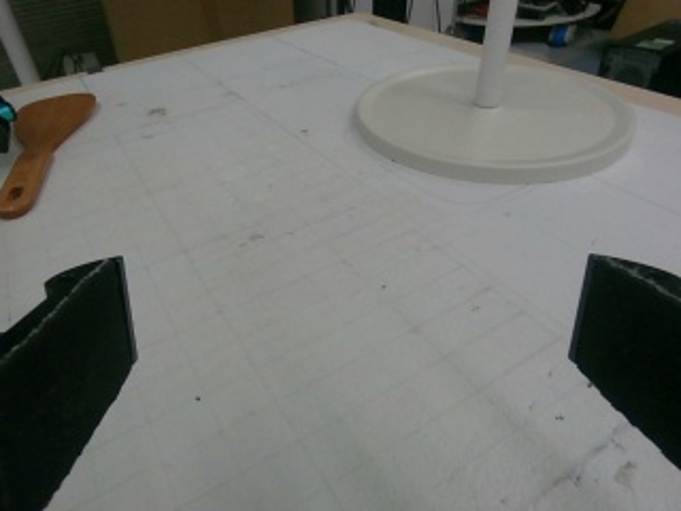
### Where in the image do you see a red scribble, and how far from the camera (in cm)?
Red scribble not visible.

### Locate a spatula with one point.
(x=37, y=133)

